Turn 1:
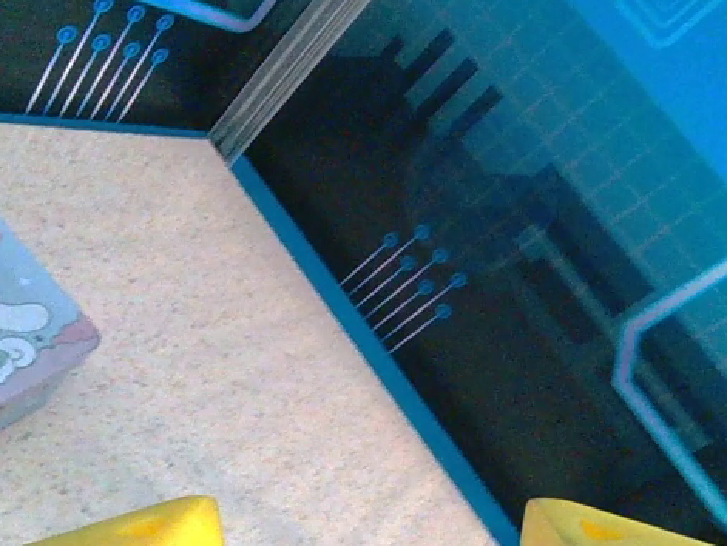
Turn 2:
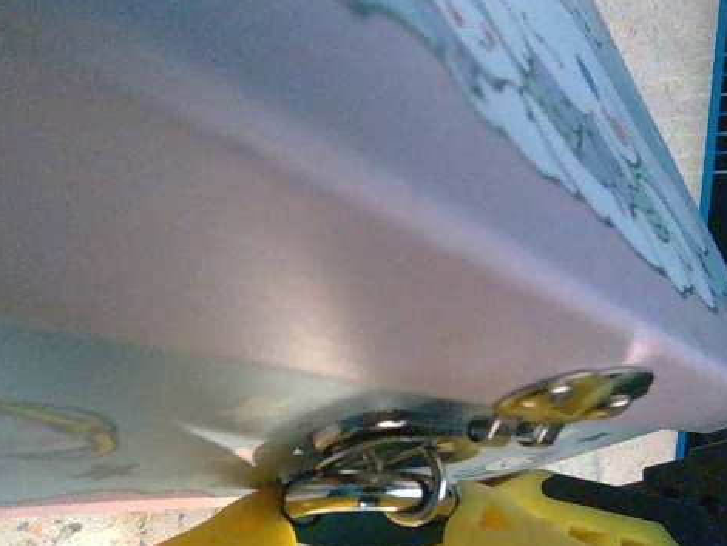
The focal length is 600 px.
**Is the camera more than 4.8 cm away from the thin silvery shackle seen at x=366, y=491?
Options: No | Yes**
Yes

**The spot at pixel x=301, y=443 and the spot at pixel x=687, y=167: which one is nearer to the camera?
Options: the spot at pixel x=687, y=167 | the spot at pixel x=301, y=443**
the spot at pixel x=301, y=443

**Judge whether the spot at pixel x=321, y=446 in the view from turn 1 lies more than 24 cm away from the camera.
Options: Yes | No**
Yes

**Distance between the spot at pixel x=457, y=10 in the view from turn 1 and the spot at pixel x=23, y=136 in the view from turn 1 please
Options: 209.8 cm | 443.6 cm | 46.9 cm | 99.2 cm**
46.9 cm

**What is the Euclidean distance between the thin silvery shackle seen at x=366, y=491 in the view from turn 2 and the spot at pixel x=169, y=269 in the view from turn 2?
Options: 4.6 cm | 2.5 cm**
4.6 cm

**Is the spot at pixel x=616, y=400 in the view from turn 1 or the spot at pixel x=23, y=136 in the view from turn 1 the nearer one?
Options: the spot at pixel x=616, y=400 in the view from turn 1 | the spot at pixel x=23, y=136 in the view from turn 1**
the spot at pixel x=23, y=136 in the view from turn 1

